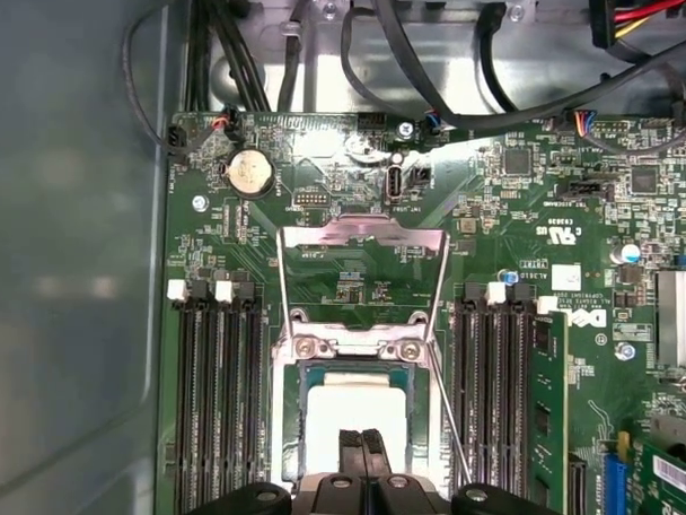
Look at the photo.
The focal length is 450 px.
depth of the cpu cover near column 365, row 226
I need it in mm.
Answer:
205
Please verify whether the lens is less than 480 millimetres from the coin battery near column 248, row 172. Yes or no?
Answer:
Yes
What's the depth of point column 78, row 416 in this frame in mm?
Answer:
146
What depth would a depth sensor at the camera report for point column 465, row 129 in mm?
Answer:
207
Taking 400 millimetres as the threshold, is point column 650, row 444 beyond it from the camera? Yes or no?
Answer:
No
Please report the distance between the lens and point column 674, row 508. I need it in mm.
Answer:
160
What's the range from the camera to point column 40, row 217 in mm?
Answer:
126
